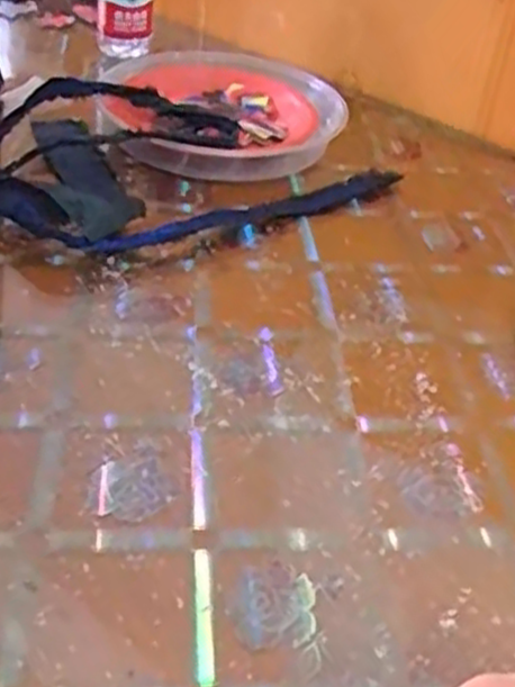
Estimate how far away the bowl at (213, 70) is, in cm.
81.9
